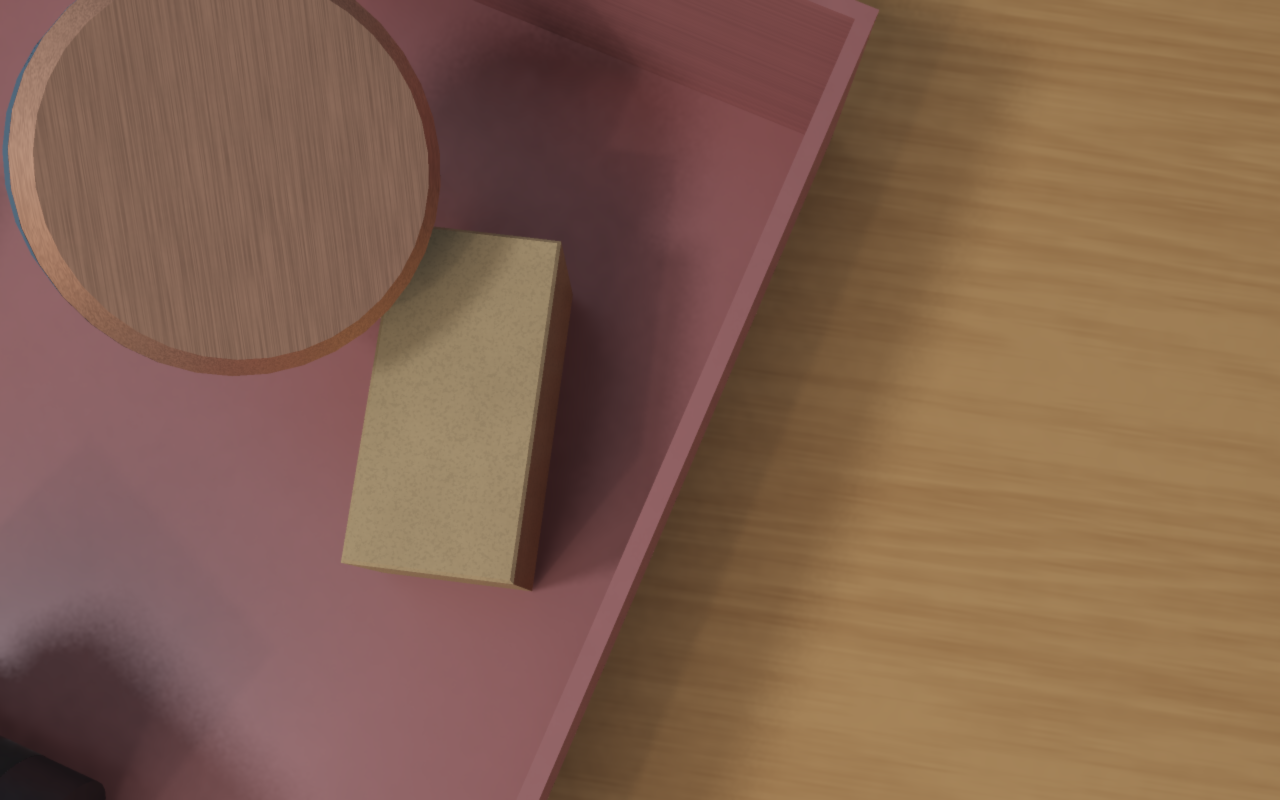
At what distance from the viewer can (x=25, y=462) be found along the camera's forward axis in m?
0.35

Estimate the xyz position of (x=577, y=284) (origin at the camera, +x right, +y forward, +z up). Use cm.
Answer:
(-1.7, 35.7, 3.2)

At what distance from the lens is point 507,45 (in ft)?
1.21

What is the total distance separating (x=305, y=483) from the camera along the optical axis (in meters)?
0.35

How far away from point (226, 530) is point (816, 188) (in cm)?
18.6

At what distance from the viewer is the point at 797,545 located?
1.139 feet

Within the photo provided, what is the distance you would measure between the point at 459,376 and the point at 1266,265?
0.23 metres

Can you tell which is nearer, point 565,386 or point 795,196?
point 795,196

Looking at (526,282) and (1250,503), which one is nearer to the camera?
(526,282)

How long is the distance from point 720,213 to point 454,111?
80 millimetres

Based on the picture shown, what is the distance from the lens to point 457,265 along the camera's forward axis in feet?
1.00

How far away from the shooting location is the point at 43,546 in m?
0.34

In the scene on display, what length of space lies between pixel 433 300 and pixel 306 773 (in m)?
0.13

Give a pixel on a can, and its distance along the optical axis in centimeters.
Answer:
(223, 175), 26.0 centimeters

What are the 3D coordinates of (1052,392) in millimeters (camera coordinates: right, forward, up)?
(112, 354, 2)

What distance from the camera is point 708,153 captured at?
364 mm

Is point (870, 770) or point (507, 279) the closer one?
point (507, 279)

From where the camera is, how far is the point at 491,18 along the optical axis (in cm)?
37.1
